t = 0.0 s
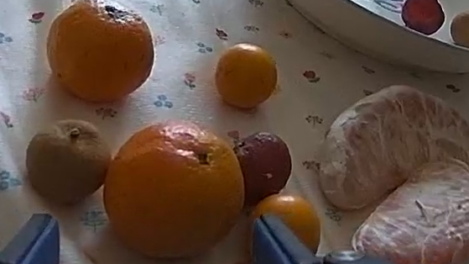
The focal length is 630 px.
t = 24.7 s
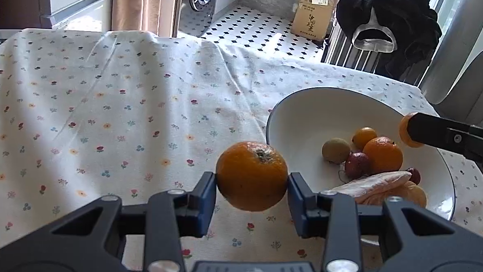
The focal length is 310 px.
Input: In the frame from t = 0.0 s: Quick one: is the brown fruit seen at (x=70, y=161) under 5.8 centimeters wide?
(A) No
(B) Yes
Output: (B) Yes
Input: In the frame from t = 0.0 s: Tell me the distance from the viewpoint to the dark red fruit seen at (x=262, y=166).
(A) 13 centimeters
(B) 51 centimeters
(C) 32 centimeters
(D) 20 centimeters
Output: (D) 20 centimeters
